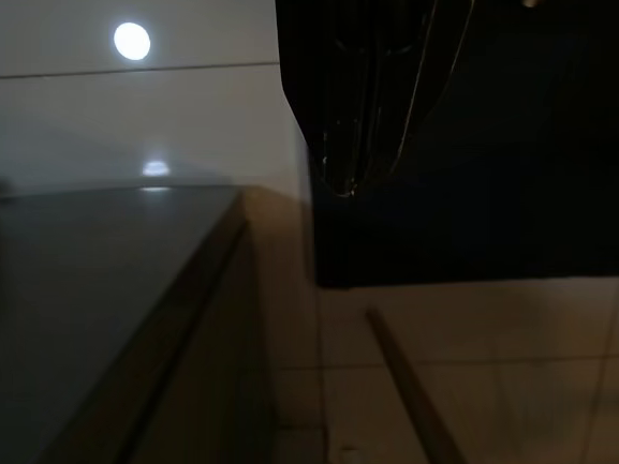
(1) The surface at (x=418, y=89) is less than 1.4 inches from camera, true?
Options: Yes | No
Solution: No
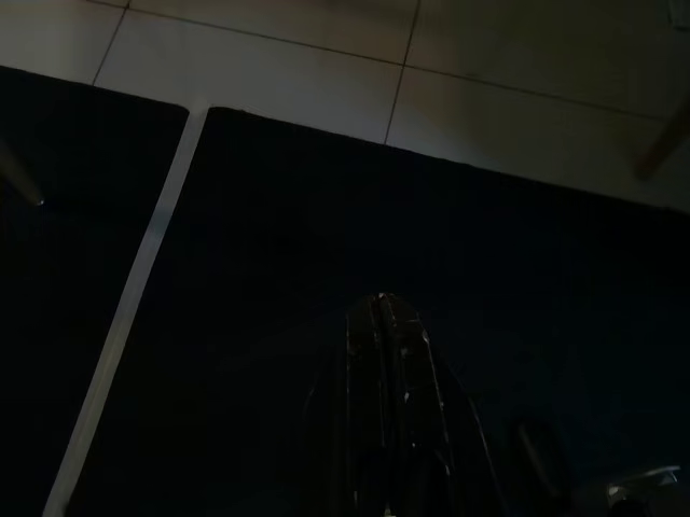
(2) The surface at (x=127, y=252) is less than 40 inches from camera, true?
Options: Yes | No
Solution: Yes
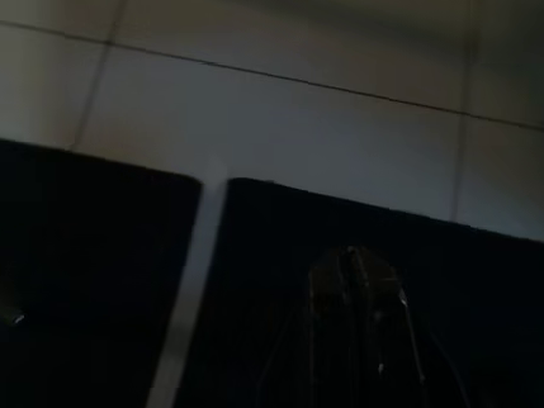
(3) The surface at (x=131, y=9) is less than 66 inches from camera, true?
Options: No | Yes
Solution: Yes
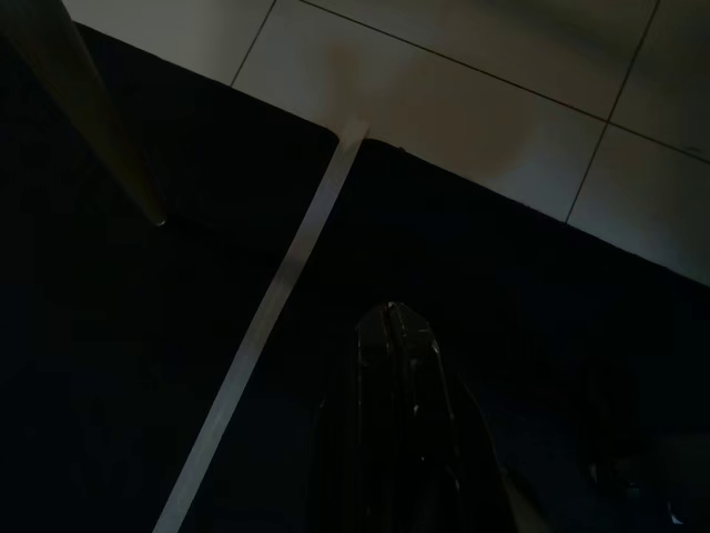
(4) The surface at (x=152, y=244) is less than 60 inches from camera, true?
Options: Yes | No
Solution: Yes
